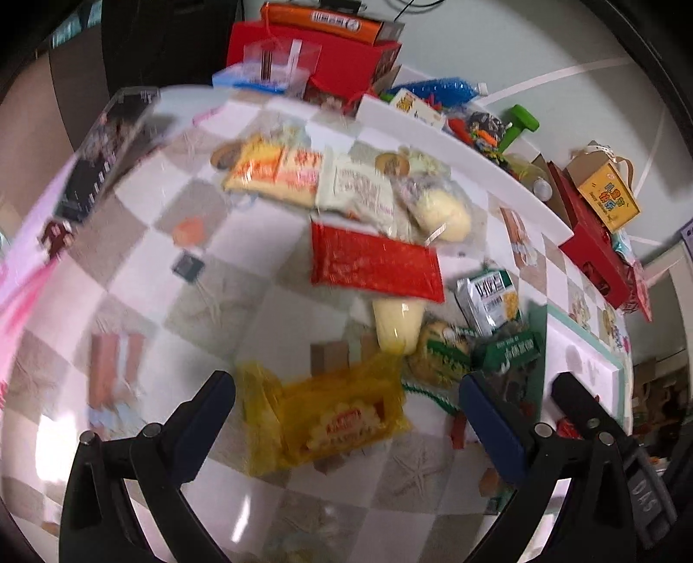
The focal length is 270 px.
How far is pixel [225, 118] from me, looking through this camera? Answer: Approx. 0.24 meters
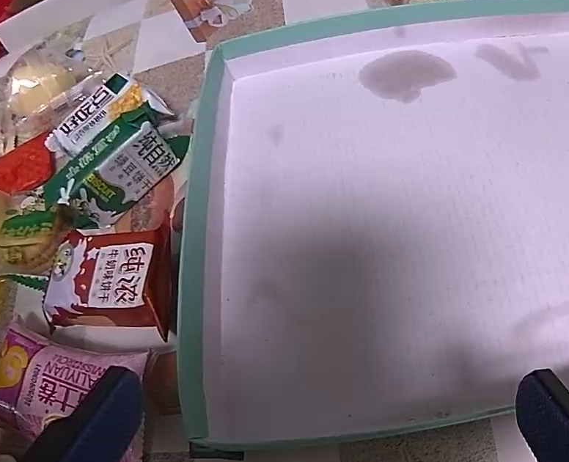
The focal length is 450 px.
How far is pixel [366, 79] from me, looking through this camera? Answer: Approx. 0.26 meters
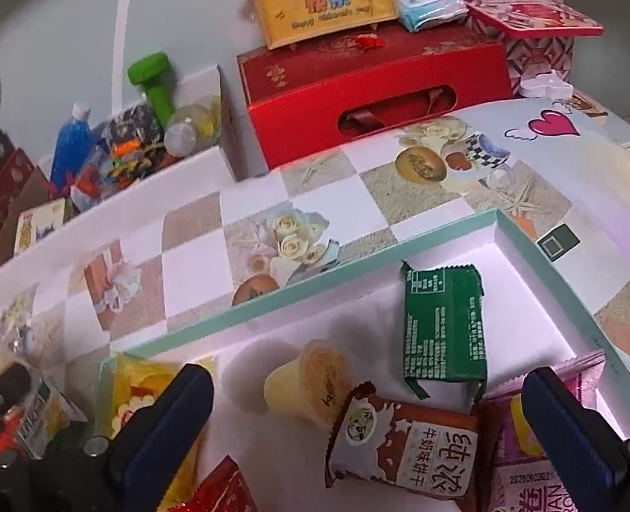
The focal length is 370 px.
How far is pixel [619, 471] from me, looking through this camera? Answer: Approx. 0.05 meters
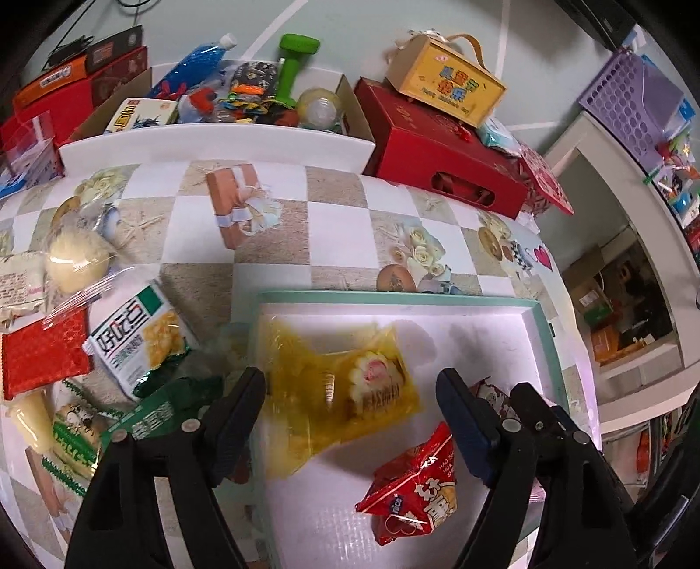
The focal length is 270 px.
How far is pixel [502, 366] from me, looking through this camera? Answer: Approx. 0.23 meters
